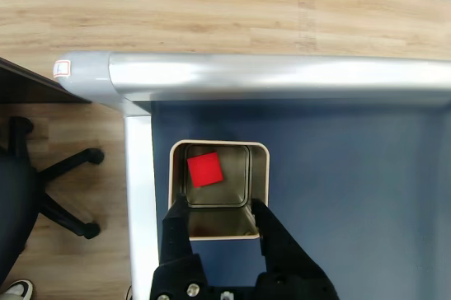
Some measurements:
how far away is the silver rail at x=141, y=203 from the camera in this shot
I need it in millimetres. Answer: 224 millimetres.
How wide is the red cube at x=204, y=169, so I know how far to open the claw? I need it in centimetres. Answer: 3.4 centimetres.
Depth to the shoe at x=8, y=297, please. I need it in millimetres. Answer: 710 millimetres.
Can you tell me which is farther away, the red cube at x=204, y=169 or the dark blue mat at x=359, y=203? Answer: The dark blue mat.
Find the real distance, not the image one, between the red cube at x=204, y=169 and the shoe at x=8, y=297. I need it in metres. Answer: 1.062 metres.
